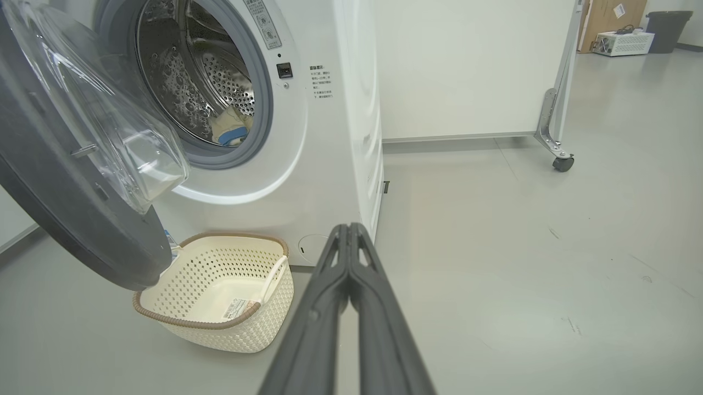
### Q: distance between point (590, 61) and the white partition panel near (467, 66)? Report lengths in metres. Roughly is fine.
1.96

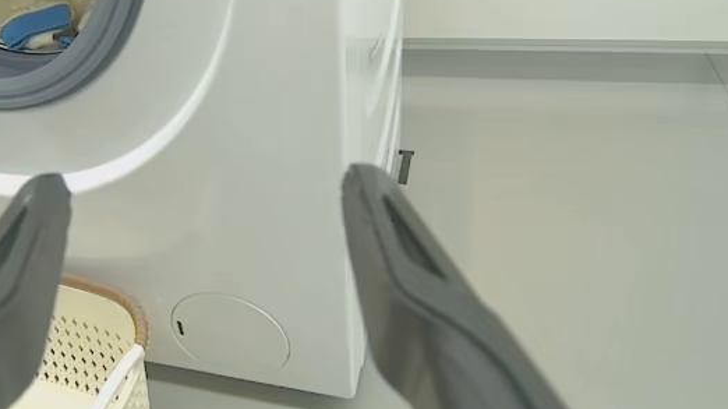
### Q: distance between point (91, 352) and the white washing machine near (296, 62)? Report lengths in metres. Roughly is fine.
0.36

